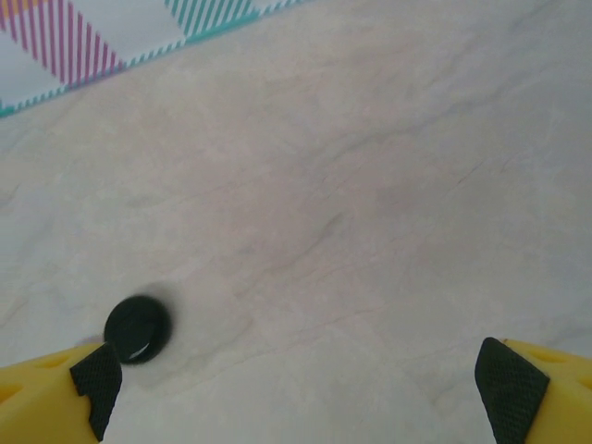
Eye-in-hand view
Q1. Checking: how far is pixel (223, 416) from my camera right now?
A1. 22.7 cm.

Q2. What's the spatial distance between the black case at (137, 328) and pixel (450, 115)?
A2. 27.3 cm.

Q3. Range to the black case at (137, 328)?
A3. 25.1 cm.

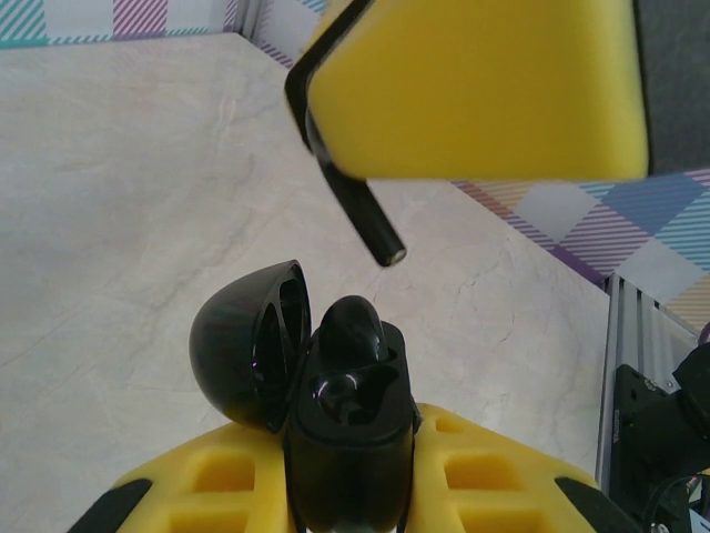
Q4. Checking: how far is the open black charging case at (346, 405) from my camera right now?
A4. 7.3 cm.

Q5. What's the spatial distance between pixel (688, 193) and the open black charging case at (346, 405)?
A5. 68.6 cm.

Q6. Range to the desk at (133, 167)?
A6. 40.6 cm.

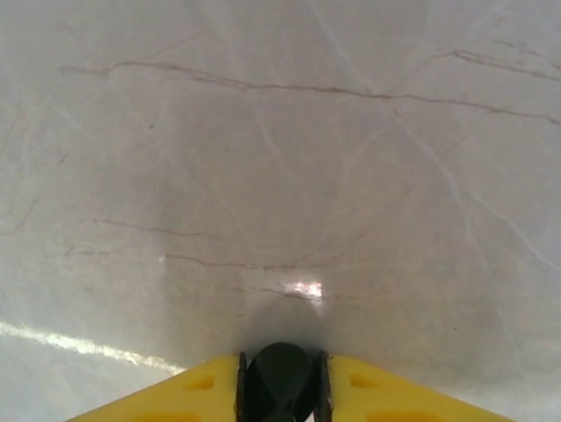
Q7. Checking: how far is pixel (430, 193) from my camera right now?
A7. 7.4 cm.

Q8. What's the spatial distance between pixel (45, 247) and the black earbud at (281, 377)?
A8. 4.8 cm.

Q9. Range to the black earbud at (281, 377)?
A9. 8.5 cm.

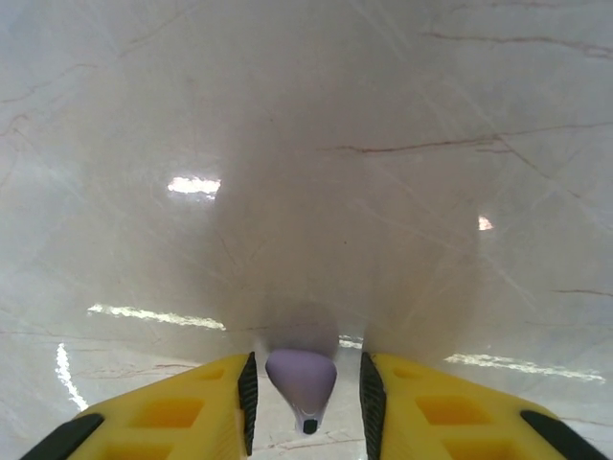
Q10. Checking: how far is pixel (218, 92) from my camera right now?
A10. 6.3 cm.

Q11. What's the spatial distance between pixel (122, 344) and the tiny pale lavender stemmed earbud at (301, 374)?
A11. 4.8 cm.

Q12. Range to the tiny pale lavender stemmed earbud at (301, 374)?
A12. 8.5 cm.

